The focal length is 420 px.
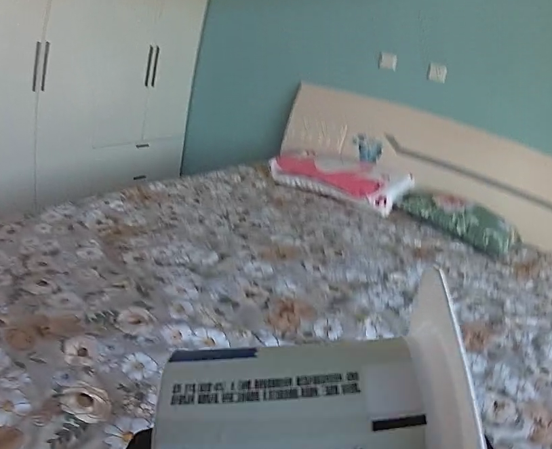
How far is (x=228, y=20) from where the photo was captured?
261.2cm

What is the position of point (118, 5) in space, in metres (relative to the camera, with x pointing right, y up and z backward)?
(-0.936, 1.326, -2.093)

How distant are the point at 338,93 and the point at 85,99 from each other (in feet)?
4.746

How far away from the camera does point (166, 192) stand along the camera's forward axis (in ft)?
5.243

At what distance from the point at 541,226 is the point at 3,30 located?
281.4 centimetres

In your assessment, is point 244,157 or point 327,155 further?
point 244,157

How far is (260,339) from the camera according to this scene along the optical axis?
31.64 inches

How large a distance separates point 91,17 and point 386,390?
2.517m

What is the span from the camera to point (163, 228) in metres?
1.289

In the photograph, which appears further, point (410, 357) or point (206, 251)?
point (206, 251)

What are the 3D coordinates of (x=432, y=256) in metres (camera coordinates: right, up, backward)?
(0.567, -0.104, -1.433)

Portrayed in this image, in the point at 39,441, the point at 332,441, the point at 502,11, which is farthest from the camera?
the point at 502,11

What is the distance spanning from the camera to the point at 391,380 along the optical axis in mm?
77

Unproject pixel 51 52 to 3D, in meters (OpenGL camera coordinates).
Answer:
(-1.206, 0.970, -1.878)

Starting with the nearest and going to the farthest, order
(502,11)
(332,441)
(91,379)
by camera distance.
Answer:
1. (332,441)
2. (91,379)
3. (502,11)

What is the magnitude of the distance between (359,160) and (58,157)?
1684 millimetres

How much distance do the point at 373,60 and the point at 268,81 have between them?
2.272ft

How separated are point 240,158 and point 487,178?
155.2cm

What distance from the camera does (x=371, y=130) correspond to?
216.4 cm

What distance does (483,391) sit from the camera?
2.418 feet

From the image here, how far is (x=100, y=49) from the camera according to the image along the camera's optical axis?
2.129 metres

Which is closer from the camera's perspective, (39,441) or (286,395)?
(286,395)

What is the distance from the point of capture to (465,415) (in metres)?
0.063
